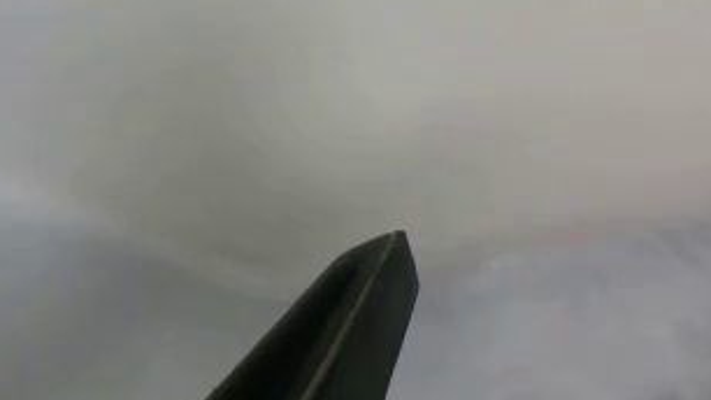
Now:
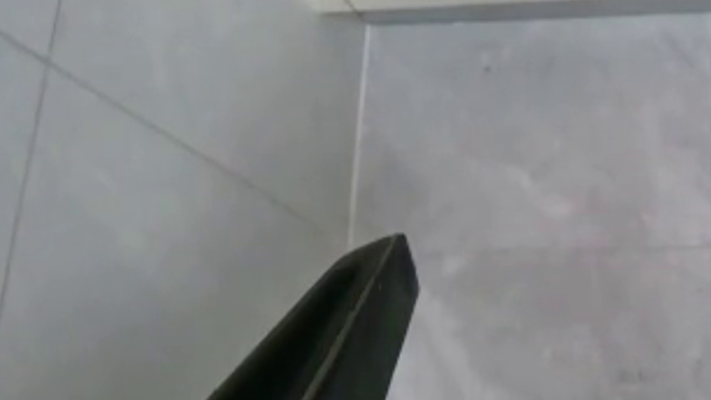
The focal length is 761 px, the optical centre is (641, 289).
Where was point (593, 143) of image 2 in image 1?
[600, 367]
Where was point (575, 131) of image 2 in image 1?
[578, 357]
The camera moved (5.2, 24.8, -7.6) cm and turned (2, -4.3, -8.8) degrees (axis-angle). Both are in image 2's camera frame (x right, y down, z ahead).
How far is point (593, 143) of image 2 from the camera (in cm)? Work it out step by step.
Same point in image 1: (600, 367)
Lens distortion: small
With the camera's turn undone = (600, 367) rotated by (-2, 4.3, 8.8) degrees = (643, 391)
Disparity in y = 391 - 143 = 248 px
Pixels from centre = 391 - 289 = 102 px
Depth = (focal length × move down - pixels from centre × move ahead) / disparity = (761 × 24.8 - 102 × (-7.6)) / 248 = (18872.8 - (-775.2)) / 248 = 19648 / 248 = 79.2 cm
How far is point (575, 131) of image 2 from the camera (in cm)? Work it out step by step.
Same point in image 1: (578, 357)
Lens distortion: small
With the camera's turn undone = (578, 357) rotated by (-2, 4.3, 8.8) degrees = (623, 377)
Disparity in y = 377 - 131 = 246 px
Pixels from centre = 377 - 289 = 88 px
Depth = (focal length × move down - pixels from centre × move ahead) / disparity = (761 × 24.8 - 88 × (-7.6)) / 246 = (18872.8 - (-668.8)) / 246 = 19541.6 / 246 = 79.4 cm
